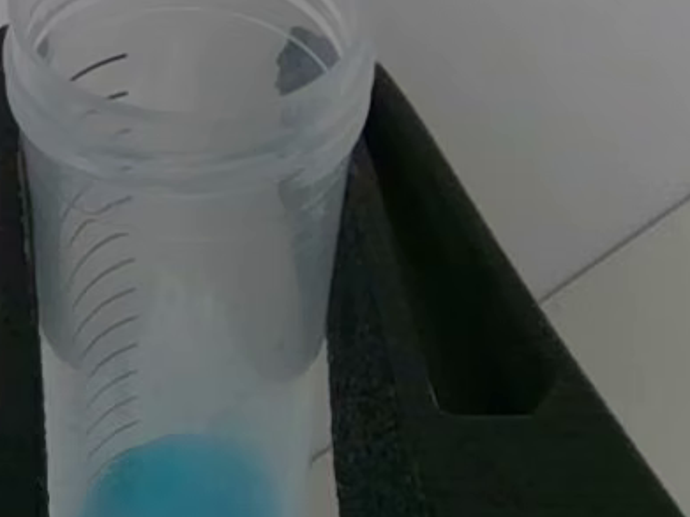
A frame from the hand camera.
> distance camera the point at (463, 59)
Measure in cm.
33.3 cm.
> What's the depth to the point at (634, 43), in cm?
36.5 cm.
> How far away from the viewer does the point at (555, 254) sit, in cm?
41.3 cm.
